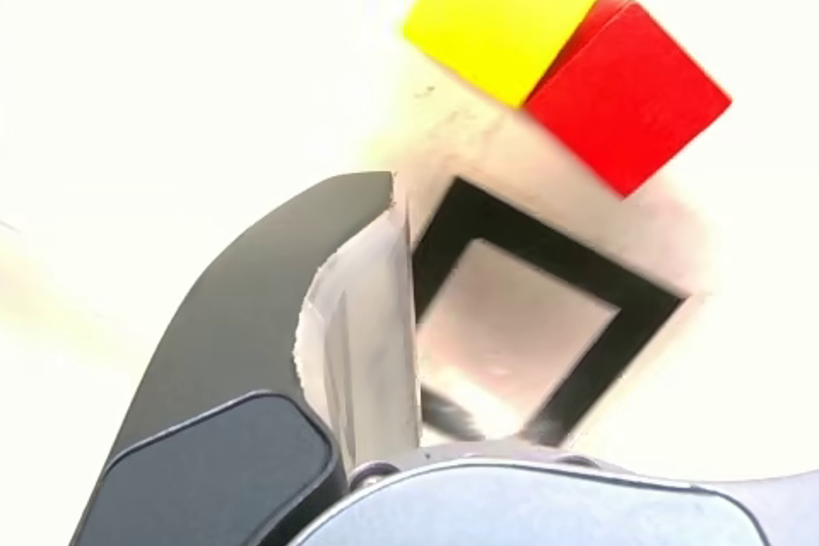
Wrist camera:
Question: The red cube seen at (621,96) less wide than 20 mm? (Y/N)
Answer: N

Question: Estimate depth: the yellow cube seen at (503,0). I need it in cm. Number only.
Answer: 17.2

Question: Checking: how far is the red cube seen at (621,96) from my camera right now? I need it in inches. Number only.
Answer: 7.0

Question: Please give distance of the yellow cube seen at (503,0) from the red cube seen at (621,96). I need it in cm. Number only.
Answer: 4.1

